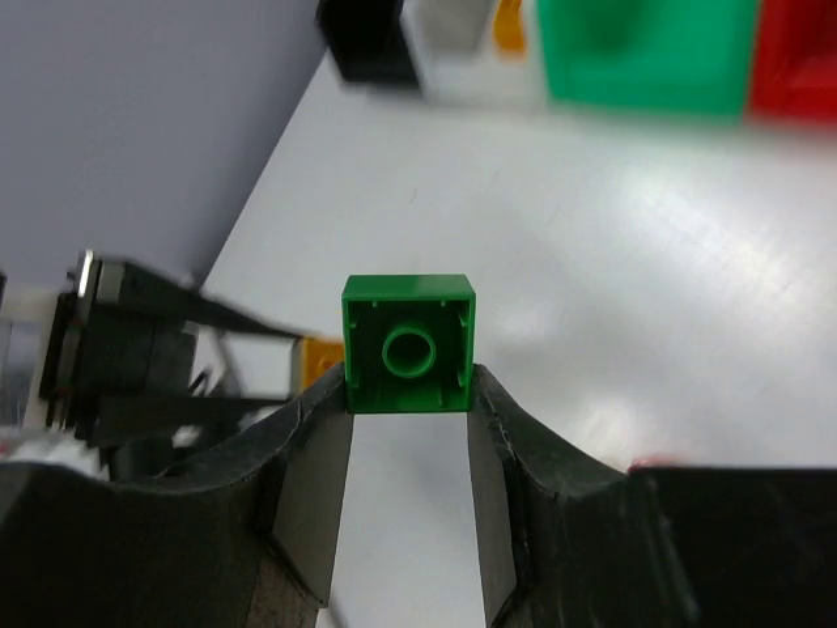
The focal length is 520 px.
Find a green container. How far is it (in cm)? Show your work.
Pixel: (658, 72)
Opposite edges: (546, 57), (750, 57)
Apparent size = 750 − 546 = 204 px
True size ≈ 11.6 cm
Depth = focal length × true size ÷ apparent size = 520 × 11.6 ÷ 204 = 29.6 cm
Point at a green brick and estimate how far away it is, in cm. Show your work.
Pixel: (408, 323)
Opposite edges: (409, 276), (409, 411)
Apparent size = 411 − 276 = 135 px
True size ≈ 3.5 cm
Depth = focal length × true size ÷ apparent size = 520 × 3.5 ÷ 135 = 13.5 cm
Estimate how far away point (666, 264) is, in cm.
31.2
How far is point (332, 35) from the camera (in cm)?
46.7
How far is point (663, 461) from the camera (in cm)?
30.1
